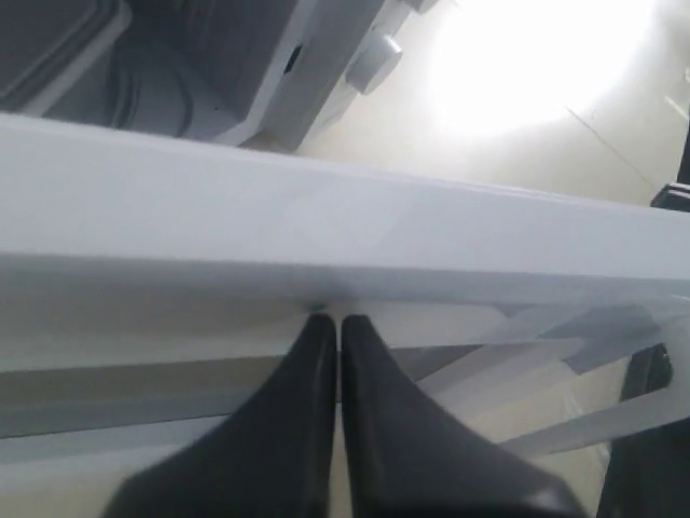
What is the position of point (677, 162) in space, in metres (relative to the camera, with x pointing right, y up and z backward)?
(0.512, 0.111, -0.820)

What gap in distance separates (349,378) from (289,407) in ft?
0.043

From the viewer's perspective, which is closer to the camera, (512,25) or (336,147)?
(336,147)

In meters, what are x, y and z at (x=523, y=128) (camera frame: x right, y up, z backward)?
(0.231, 0.135, -0.682)

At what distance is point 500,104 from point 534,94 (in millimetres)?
83

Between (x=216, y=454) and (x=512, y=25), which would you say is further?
(x=512, y=25)

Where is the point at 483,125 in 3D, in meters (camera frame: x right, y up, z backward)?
(0.170, 0.132, -0.645)

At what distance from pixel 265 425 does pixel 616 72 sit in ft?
3.271

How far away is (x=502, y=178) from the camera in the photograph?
60.5 cm

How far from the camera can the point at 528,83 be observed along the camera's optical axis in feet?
2.461

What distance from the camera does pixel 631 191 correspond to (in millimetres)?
714

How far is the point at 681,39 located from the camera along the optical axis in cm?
115.2

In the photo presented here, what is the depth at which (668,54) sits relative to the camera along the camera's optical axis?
3.480 ft

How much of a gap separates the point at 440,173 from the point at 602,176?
0.899 ft

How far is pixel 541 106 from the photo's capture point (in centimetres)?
73.3

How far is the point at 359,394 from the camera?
3.24 inches

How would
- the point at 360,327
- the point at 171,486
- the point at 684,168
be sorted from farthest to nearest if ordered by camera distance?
the point at 684,168
the point at 360,327
the point at 171,486

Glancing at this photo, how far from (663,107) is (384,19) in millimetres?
798

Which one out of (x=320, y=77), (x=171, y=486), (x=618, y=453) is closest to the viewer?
(x=171, y=486)

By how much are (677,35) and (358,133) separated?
38.85 inches

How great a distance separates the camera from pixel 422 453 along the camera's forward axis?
0.062 metres

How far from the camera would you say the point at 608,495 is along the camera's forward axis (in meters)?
0.429
